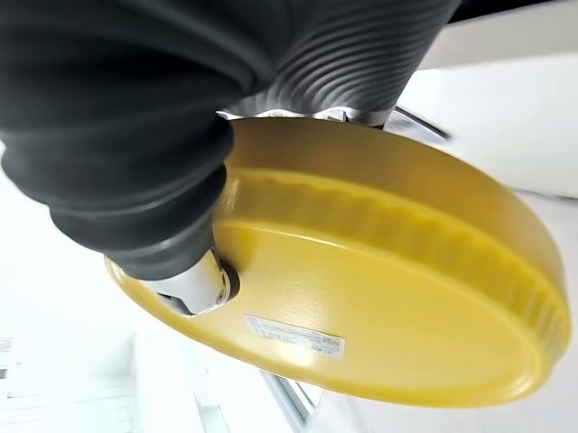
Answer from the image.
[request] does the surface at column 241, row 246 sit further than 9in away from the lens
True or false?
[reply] False.
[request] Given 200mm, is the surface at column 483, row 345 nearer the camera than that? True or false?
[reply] True.
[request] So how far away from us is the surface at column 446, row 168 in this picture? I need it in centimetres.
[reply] The surface at column 446, row 168 sits about 8.9cm away.
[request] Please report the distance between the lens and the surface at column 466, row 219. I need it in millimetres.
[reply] Roughly 82mm from the viewpoint.
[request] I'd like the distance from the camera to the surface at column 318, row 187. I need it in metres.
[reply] The camera is 0.082m from the surface at column 318, row 187.
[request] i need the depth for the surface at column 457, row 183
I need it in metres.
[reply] About 0.087m.
